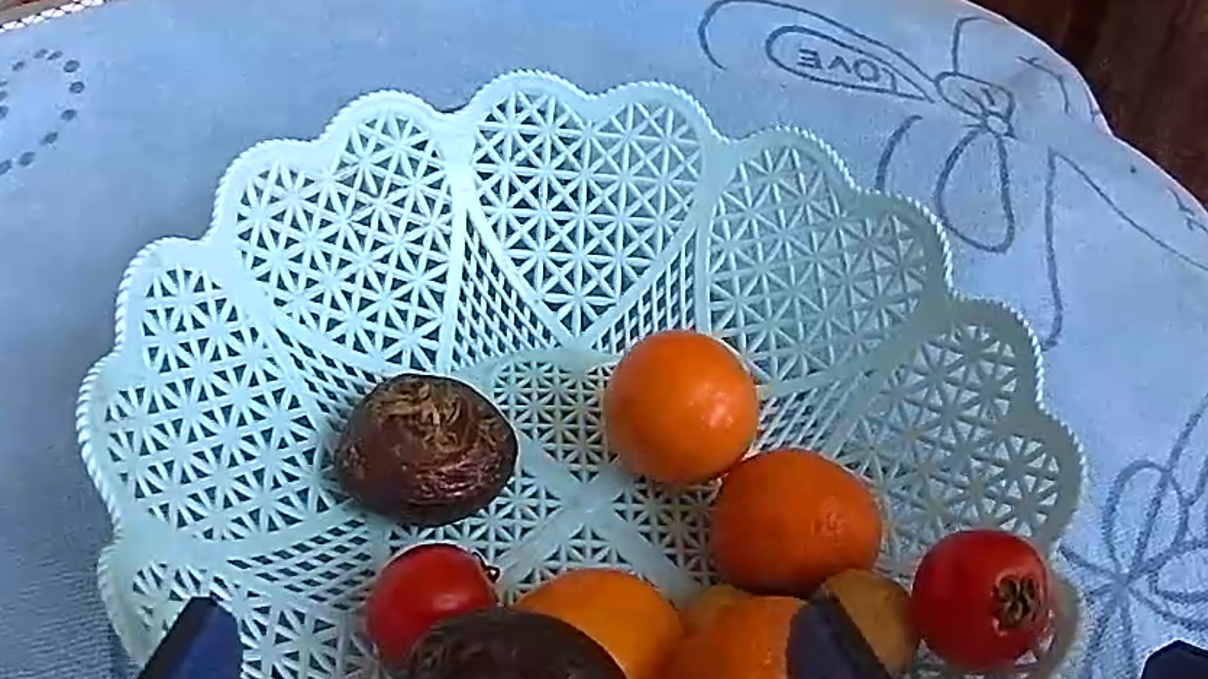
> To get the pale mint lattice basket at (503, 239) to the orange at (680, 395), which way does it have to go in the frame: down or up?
Down.
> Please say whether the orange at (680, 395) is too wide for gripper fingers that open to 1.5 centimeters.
Yep.
